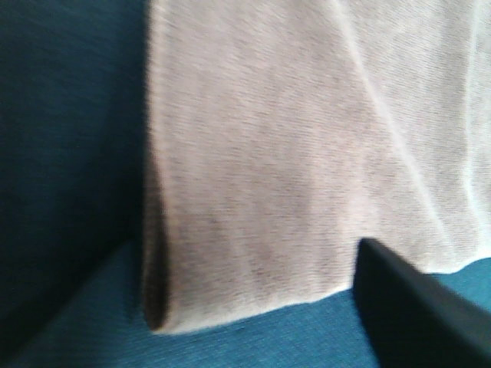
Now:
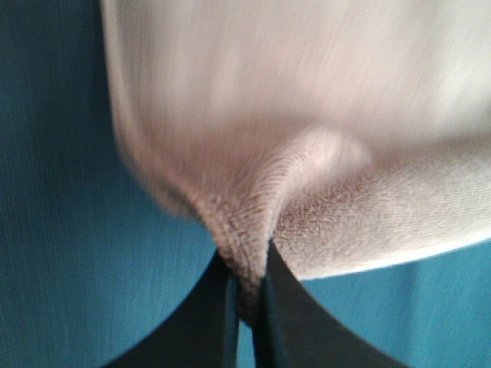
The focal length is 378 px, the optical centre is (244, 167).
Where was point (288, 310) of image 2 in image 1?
on the gripper
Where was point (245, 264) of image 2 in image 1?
moved
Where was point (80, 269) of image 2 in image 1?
out of view
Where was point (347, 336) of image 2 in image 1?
on the gripper
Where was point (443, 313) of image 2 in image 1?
out of view
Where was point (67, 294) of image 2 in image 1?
out of view
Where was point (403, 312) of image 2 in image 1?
out of view
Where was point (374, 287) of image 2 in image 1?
out of view
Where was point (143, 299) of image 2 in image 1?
out of view
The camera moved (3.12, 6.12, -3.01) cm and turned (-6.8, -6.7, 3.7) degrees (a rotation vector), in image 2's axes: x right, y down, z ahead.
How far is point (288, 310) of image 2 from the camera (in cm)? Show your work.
Same point in image 1: it moves with the camera, so can't triangulate
Depth by eye ≈ 7.8 cm
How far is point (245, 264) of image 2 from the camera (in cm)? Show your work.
Same point in image 1: it moved, so can't triangulate
Depth by eye ≈ 10.1 cm
